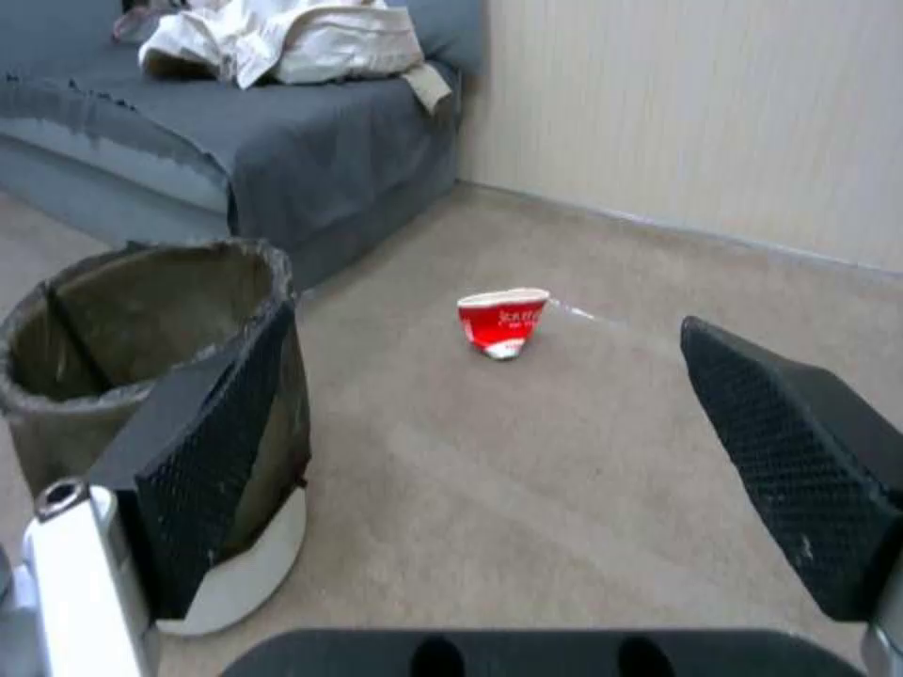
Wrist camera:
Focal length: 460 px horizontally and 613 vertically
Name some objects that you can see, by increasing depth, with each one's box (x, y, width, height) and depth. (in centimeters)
- red paper cup: [457, 288, 92, 72]; 81.9 cm
- gray sofa: [0, 0, 462, 288]; 93.8 cm
- white cloth: [138, 0, 285, 89]; 99.5 cm

